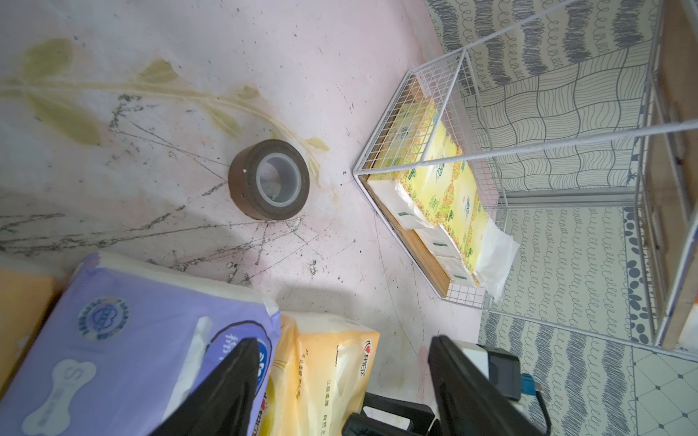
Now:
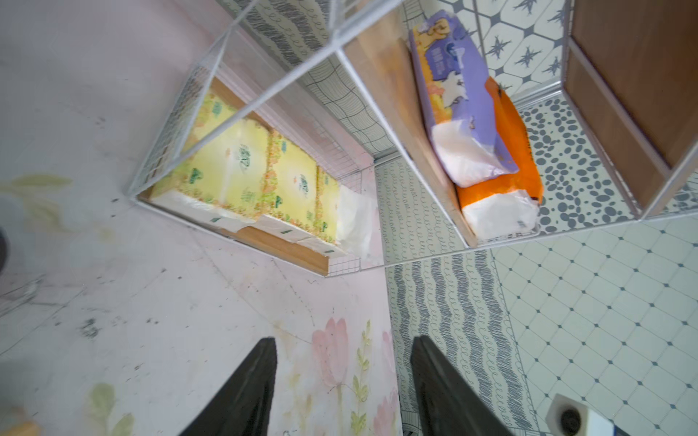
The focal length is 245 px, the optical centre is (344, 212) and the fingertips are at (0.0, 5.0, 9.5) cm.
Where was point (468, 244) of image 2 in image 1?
[661, 343]
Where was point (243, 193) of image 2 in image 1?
[431, 199]
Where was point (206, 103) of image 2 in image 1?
[430, 111]
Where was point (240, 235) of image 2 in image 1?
[404, 232]
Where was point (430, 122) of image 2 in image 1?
out of view
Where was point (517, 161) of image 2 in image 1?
out of view
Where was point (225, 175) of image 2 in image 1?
[425, 178]
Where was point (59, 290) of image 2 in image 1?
[307, 230]
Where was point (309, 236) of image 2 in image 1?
[455, 256]
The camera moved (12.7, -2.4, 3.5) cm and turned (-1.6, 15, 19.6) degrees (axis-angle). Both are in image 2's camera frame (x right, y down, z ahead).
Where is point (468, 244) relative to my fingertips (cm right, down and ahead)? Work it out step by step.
In image 1: (661, 343)
Lens distortion: small
Corrected for the turn = (661, 343) rotated by (1.6, -15, -19.6) degrees = (546, 228)
Parallax in x = 546 − 468 = 78 px
Pixels from centre = 546 − 344 = 202 px
Depth = (focal length × move right − pixels from centre × move ahead) / parallax = (245 × 12.7 − 202 × 3.5) / 78 = (3111.5 − 707) / 78 = 2404.5 / 78 = 30.8 cm
Right of the camera ≈ 15.6 cm
Down from the camera ≈ 3.8 cm
From the fingertips = (right, down, depth) − fingertips = (15.6, 3.8, 30.8) − (0.0, 5.0, 9.5) = (15.6, -1.2, 21.3) cm
Is that point where the fingertips would close? no
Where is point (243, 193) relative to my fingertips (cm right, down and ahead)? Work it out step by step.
In image 1: (431, 199)
Lens distortion: small
Corrected for the turn = (431, 199) rotated by (1.6, -15, -19.6) degrees = (355, 177)
Parallax in x = 355 − 243 = 112 px
Pixels from centre = 355 − 344 = 11 px
Depth = (focal length × move right − pixels from centre × move ahead) / parallax = (245 × 12.7 − 11 × 3.5) / 112 = (3111.5 − 38.5) / 112 = 3073 / 112 = 27.4 cm
Right of the camera ≈ -11.4 cm
Down from the camera ≈ -2.0 cm
From the fingertips = (right, down, depth) − fingertips = (-11.4, -2.0, 27.4) − (0.0, 5.0, 9.5) = (-11.4, -7.0, 17.9) cm
Is that point where the fingertips would close? no
